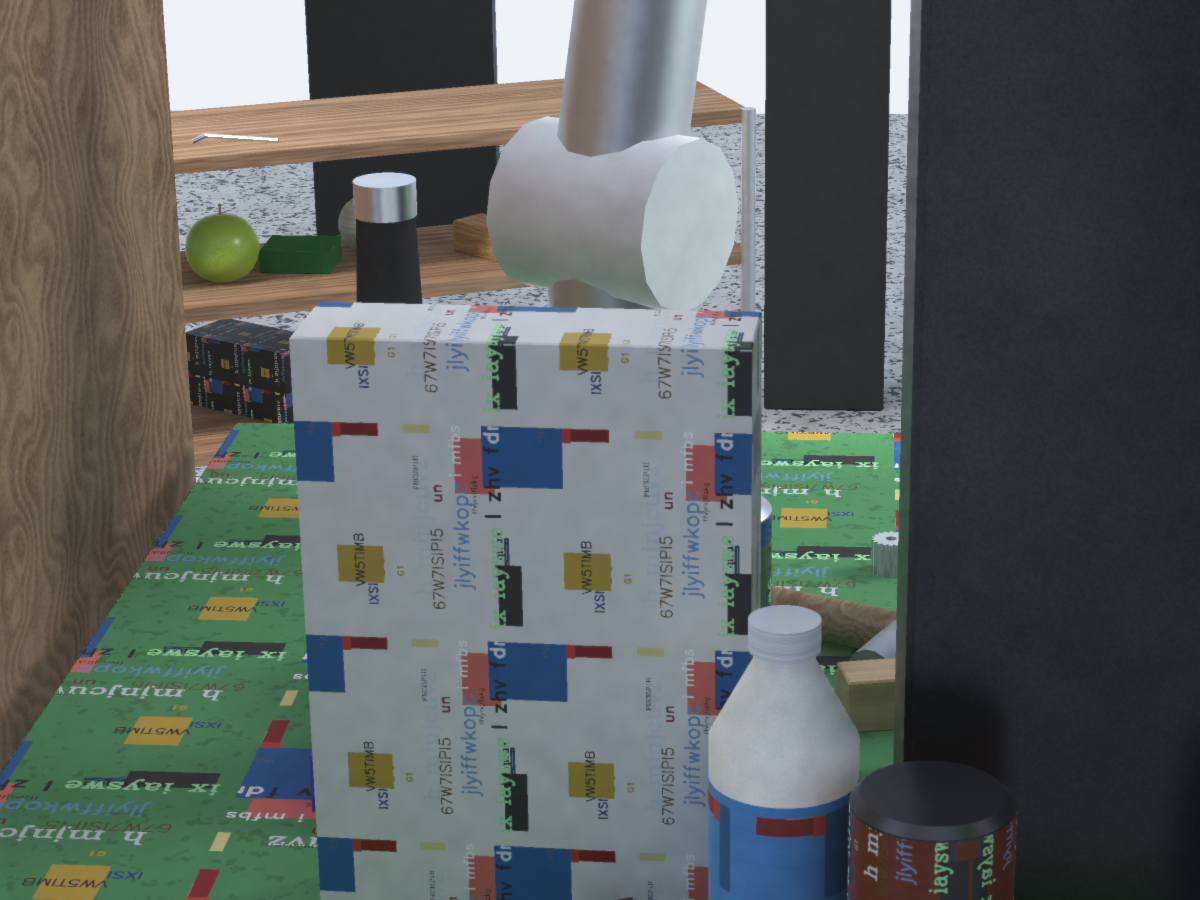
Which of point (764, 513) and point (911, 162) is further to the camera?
point (764, 513)

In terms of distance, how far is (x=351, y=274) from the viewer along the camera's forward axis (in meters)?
2.589

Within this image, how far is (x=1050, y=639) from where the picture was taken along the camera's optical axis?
110.2 cm

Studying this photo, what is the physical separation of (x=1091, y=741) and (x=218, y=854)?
43.0 centimetres

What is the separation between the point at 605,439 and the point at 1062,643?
0.672ft

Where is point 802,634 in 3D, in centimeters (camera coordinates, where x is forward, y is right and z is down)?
(110.2, 8.2, 7.4)

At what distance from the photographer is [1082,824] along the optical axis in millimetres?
1128

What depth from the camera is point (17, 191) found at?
150.8 cm

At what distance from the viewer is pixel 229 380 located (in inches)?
103.55

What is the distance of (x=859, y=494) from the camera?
1.744m

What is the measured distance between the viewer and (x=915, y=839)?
1.051 m

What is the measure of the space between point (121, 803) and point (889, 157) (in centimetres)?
423.1

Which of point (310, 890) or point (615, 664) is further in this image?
point (310, 890)

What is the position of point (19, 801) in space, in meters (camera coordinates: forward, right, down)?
(1.354, -0.288, 0.174)

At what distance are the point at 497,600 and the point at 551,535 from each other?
1.53 inches

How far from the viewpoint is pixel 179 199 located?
17.061 feet

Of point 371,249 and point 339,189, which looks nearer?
point 371,249

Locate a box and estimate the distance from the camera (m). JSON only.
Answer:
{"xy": [522, 591], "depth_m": 1.164}
